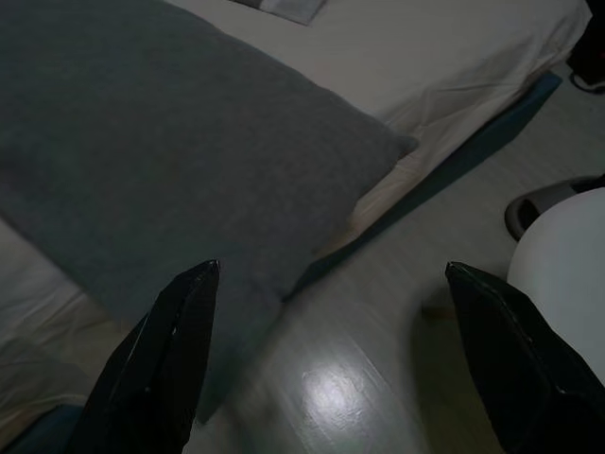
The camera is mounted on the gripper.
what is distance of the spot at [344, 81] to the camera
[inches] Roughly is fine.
20 in
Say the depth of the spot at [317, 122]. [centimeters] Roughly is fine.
33 cm
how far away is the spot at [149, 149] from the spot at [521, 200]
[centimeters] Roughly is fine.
88 cm
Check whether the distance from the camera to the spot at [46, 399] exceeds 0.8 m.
no
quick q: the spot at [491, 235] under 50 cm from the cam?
no
